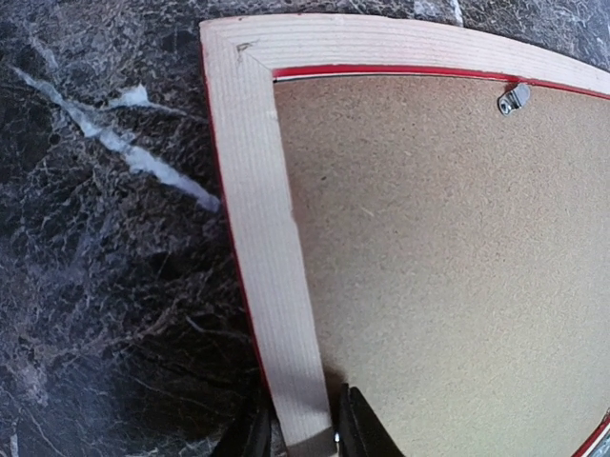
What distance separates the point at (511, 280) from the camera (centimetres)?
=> about 11.5 centimeters
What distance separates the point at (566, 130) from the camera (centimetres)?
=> about 12.1 centimeters
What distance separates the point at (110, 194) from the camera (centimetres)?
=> about 8.2 centimeters
